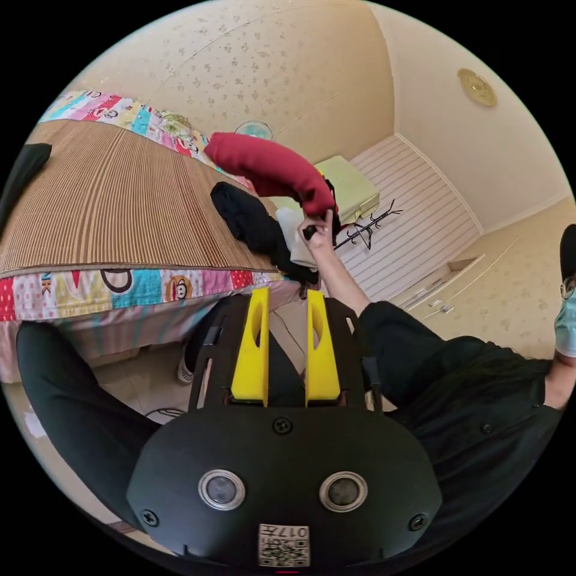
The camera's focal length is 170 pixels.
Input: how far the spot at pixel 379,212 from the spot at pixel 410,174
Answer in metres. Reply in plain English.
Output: distance from the spot at pixel 379,212 to the spot at pixel 410,174 is roughly 0.990 metres
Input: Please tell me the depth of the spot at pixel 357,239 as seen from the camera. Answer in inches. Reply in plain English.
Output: The camera is separated from the spot at pixel 357,239 by 89.5 inches.
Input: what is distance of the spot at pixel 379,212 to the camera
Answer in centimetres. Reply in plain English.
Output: From where the picture was taken, the spot at pixel 379,212 is about 218.1 centimetres away.
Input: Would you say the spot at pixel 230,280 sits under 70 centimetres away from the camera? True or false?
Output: true
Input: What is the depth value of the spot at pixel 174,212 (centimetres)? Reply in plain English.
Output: Looking through the camera, the spot at pixel 174,212 is about 42.0 centimetres away.
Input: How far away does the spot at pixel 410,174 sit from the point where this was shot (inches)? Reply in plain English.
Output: The depth of the spot at pixel 410,174 is 75.8 inches.
